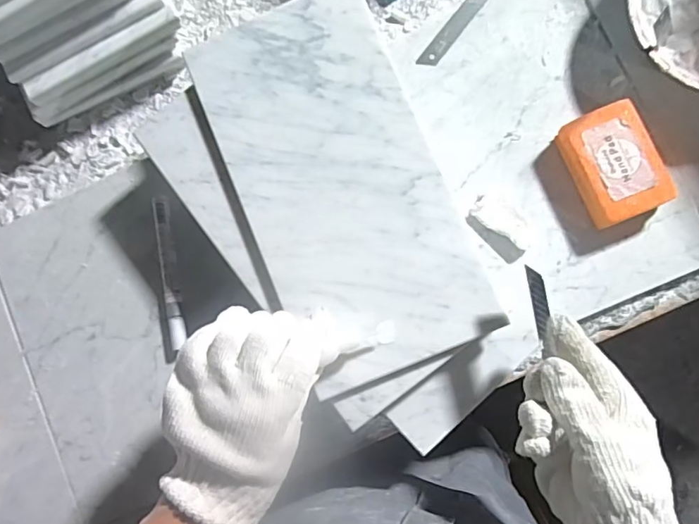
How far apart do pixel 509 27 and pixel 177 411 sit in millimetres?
440

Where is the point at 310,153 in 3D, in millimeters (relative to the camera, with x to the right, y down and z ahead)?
(-31, -84, 418)

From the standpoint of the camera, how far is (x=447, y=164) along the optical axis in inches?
19.13

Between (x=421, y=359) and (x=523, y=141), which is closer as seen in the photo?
(x=421, y=359)

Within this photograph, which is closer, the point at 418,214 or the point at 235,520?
the point at 235,520

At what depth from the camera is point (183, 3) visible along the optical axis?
55.3 cm

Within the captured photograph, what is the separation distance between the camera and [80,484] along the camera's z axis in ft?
1.53

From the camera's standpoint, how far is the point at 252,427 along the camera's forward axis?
30.3cm

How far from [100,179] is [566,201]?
44.5 cm

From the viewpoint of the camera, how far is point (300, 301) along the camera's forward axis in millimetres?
395

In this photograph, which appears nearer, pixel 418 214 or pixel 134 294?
pixel 418 214

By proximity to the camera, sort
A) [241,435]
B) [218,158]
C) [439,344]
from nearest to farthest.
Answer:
1. [241,435]
2. [439,344]
3. [218,158]

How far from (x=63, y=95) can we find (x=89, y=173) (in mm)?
75

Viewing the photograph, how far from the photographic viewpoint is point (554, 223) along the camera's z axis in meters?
0.47

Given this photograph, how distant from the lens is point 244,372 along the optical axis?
0.31 m

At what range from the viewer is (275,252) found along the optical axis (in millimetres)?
403

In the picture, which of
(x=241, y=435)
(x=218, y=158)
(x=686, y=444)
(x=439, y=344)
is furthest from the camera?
(x=686, y=444)

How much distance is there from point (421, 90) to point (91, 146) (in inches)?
13.03

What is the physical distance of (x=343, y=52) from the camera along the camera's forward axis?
0.43 metres

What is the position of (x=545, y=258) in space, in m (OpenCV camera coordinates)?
(0.171, -0.003, 0.463)

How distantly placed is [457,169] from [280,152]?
0.545ft

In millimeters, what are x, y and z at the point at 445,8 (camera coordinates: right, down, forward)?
(92, -243, 525)

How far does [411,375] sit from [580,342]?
119mm
